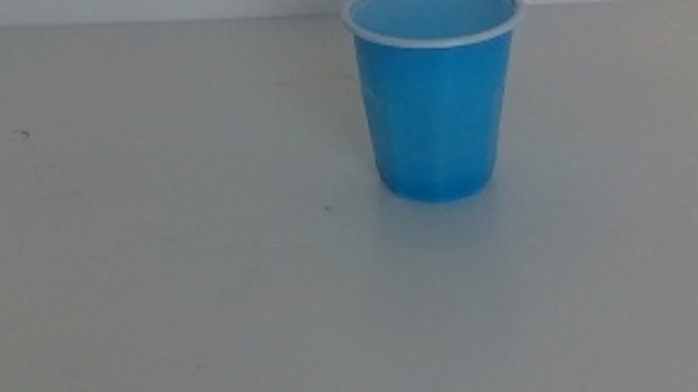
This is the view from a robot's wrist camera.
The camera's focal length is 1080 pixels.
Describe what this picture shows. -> A blue cup with a white rim stands on a plain, light grey surface.
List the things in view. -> Blue cup, grey surface
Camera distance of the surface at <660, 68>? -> About 0.547 metres from the camera.
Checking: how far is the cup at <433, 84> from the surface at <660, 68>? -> It comes to 0.188 metres.
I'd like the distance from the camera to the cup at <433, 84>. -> 0.407 metres, roughly.
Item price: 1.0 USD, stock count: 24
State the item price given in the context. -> The item price is 1.0 USD.
